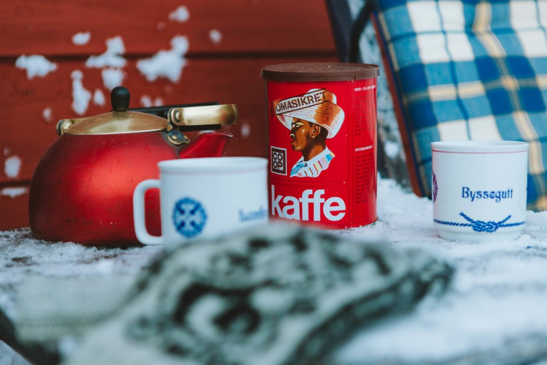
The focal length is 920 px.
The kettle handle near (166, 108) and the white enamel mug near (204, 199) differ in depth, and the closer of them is the white enamel mug.
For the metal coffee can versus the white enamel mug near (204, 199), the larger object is the metal coffee can.
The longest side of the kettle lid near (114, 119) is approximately 10 centimetres.
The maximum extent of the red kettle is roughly 21 centimetres.
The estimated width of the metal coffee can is 10 centimetres.
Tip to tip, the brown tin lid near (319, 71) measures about 11 centimetres.
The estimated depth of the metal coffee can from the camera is 83 centimetres.
